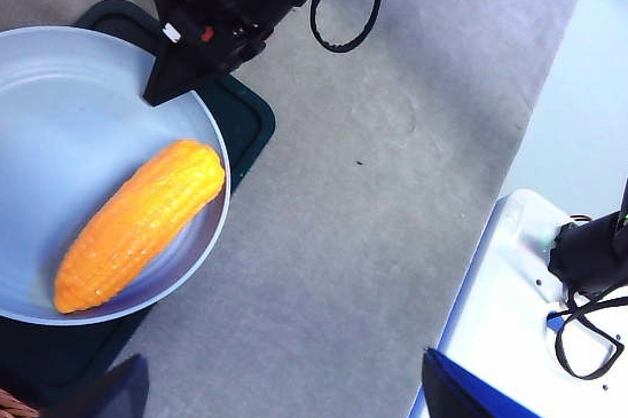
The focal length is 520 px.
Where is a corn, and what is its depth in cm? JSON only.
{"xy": [136, 223], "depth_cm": 32.1}
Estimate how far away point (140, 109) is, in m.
0.385
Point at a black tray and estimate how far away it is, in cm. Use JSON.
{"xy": [34, 361], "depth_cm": 32.3}
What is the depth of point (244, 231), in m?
0.396
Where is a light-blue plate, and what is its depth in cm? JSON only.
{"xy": [32, 126], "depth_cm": 35.6}
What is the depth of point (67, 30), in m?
0.351
